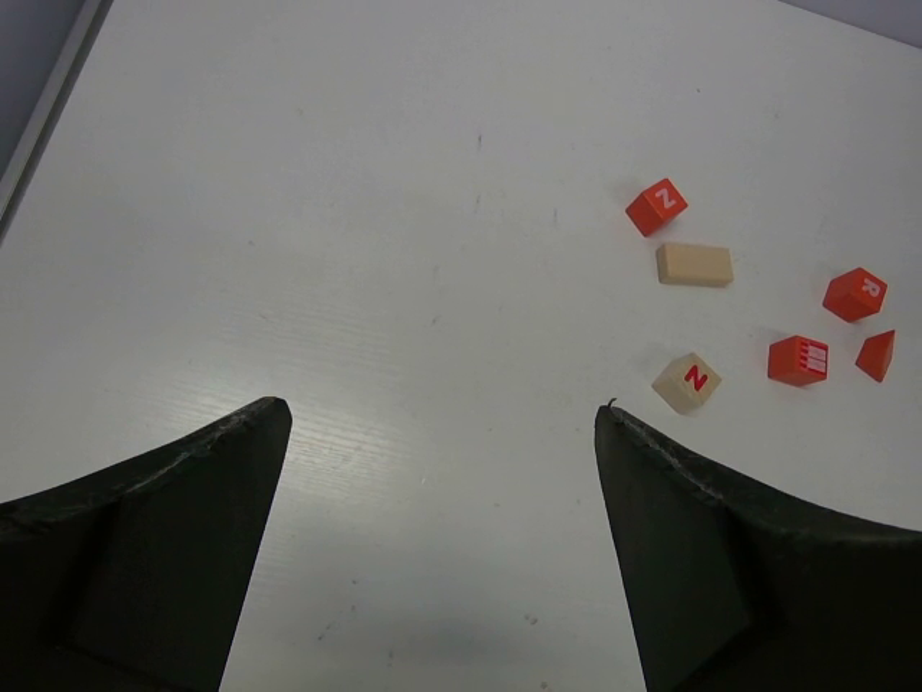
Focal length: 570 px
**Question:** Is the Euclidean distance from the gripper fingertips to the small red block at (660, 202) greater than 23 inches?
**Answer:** nope

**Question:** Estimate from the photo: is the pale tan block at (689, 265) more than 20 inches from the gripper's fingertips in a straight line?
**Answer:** nope

